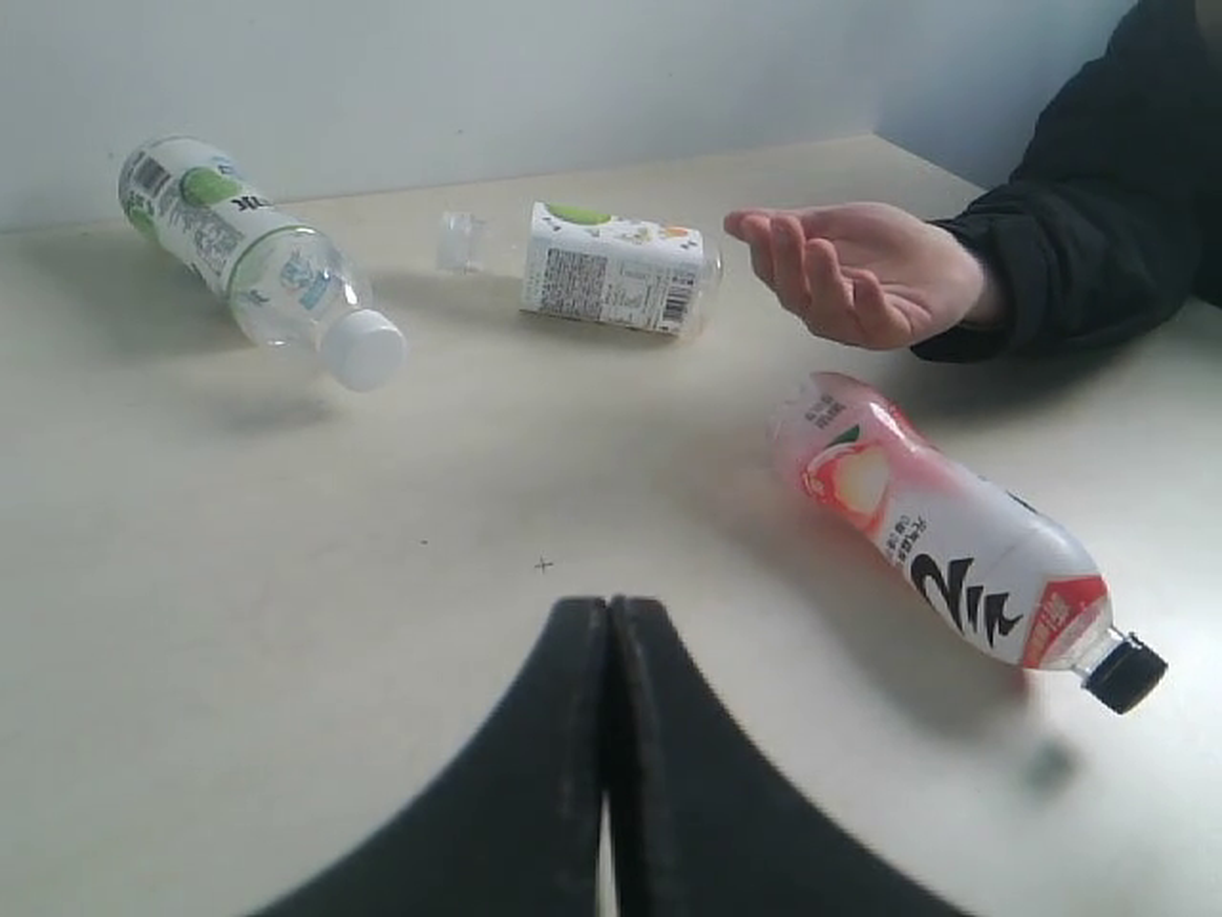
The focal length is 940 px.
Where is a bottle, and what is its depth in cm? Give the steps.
Position in the image: (294, 295)
Opposite edges: (227, 300), (301, 223)
Apparent size = sqrt((301 - 227)^2 + (300 - 223)^2) = 107 px
Physical size: about 5.7 cm
Depth = focal length * physical size / apparent size = 940 * 5.7 / 107 = 50.1 cm
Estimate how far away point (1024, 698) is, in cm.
42.2
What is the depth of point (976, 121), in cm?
117.2
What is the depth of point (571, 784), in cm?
7.5
